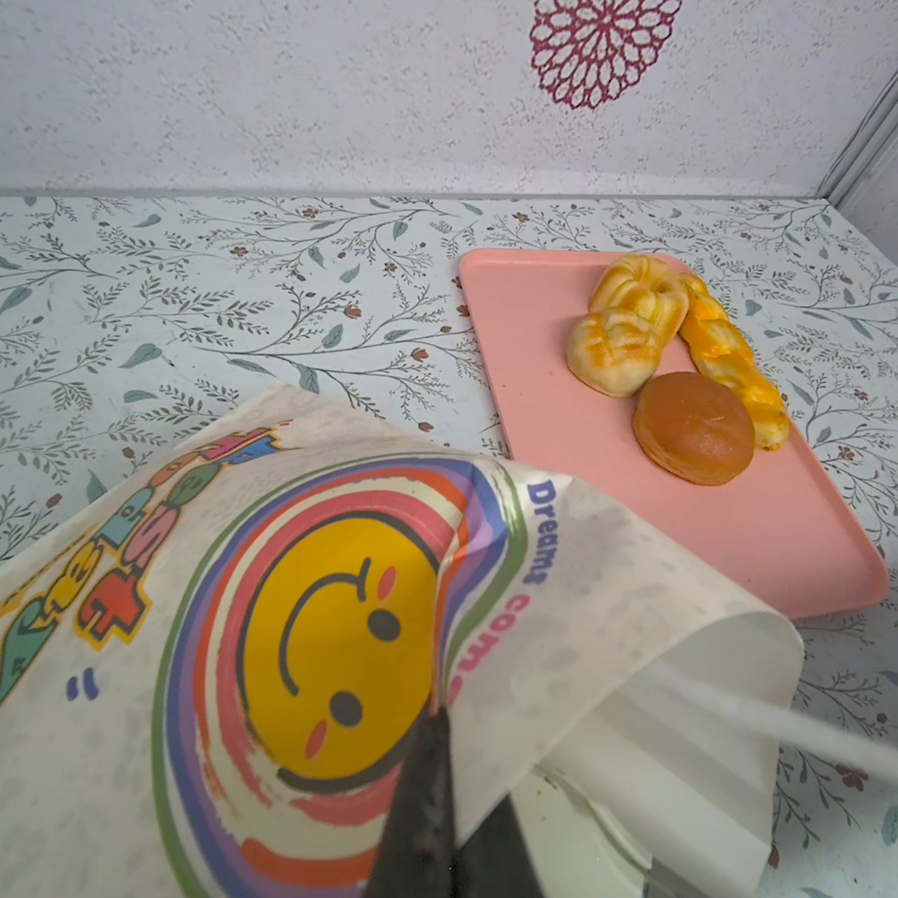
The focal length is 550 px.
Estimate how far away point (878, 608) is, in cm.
40.8
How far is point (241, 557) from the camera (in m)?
0.134
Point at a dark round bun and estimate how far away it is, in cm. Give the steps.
Location: (692, 424)
Endpoints: (672, 472), (717, 383)
Size in the image = √((717 − 672)² + (472 − 383)²) = 100 px
Actual size ≈ 8.1 cm
Depth = focal length × actual size / size in the image = 550 × 8.1 / 100 = 44.5 cm
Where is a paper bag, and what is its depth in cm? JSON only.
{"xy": [123, 739], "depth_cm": 12.4}
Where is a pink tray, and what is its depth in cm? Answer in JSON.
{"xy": [774, 529], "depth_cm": 43.0}
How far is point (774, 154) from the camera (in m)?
0.766
